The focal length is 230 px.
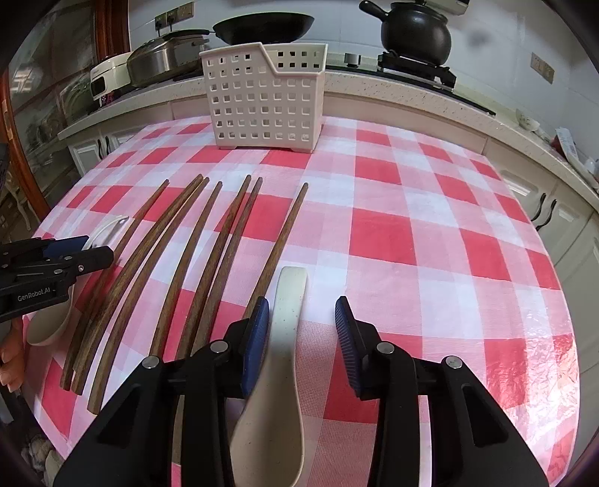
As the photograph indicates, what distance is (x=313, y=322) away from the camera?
0.136 meters

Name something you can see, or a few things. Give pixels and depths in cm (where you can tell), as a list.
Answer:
- speckled cream ceramic spoon (286, 310): 13.7 cm
- black pot (415, 34)
- black wok (265, 26)

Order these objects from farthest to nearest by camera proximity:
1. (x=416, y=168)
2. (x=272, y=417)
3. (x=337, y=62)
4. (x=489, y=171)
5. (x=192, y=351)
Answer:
(x=337, y=62) → (x=489, y=171) → (x=416, y=168) → (x=192, y=351) → (x=272, y=417)

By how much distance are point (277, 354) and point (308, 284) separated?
54 millimetres

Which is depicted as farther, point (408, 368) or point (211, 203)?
point (211, 203)

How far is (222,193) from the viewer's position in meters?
0.222

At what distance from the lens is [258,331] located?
98 mm

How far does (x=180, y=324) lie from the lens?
0.130 m

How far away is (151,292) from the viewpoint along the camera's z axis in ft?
0.475

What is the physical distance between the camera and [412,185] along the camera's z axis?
241mm

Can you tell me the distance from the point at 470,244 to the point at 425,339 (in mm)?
118

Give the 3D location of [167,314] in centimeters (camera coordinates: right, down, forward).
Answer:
(-9.0, 4.5, 13.2)

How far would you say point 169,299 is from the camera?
0.456 feet

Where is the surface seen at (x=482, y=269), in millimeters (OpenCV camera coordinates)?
(163, 20, 161)

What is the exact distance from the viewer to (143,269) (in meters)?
0.155

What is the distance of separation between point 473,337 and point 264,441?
0.149 metres

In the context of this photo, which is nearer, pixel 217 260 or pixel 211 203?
pixel 217 260

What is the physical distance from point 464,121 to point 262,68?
36.9 cm
